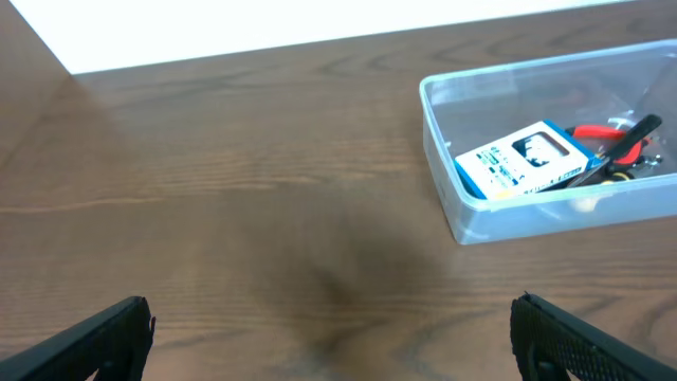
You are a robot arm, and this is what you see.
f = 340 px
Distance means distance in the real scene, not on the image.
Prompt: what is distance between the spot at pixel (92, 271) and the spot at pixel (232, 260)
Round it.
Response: 17 centimetres

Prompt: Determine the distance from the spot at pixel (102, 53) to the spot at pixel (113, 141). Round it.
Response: 24 centimetres

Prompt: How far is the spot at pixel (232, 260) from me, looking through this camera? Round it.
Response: 40 centimetres

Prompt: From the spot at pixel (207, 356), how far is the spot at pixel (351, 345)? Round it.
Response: 14 centimetres

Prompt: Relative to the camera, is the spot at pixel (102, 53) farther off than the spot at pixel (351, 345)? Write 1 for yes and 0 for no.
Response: 1

